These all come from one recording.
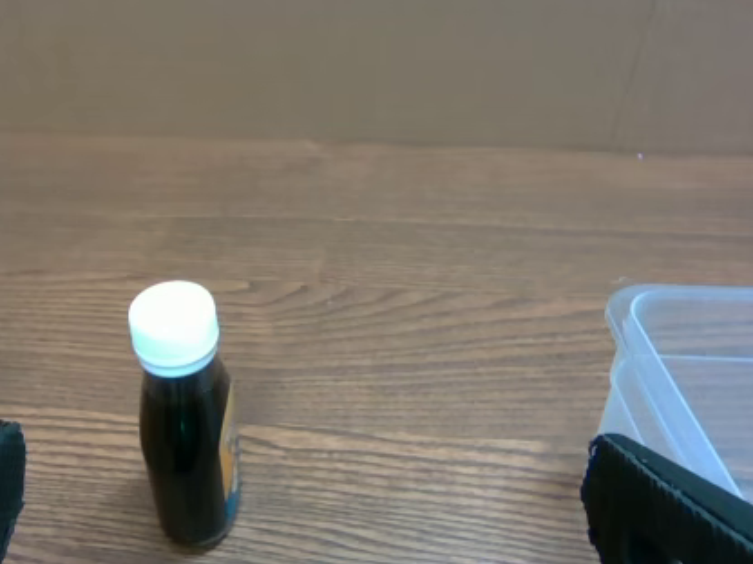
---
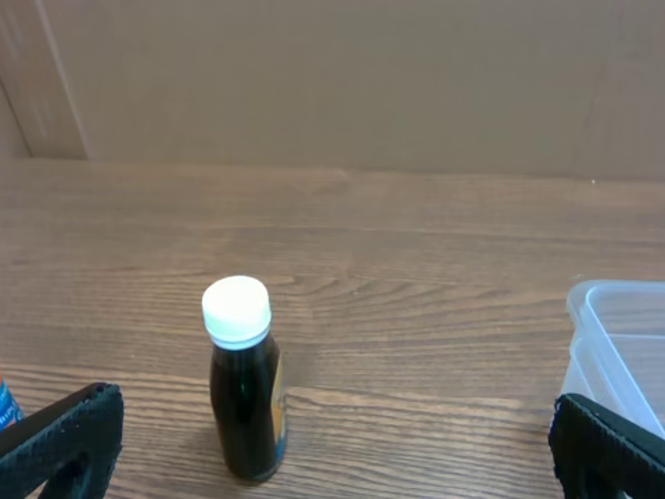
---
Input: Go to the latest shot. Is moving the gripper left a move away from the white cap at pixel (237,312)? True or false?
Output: false
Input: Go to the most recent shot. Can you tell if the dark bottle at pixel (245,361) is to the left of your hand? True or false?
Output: true
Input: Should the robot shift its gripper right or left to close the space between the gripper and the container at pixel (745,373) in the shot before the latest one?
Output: right
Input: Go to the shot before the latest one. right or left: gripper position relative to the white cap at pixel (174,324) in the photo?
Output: right
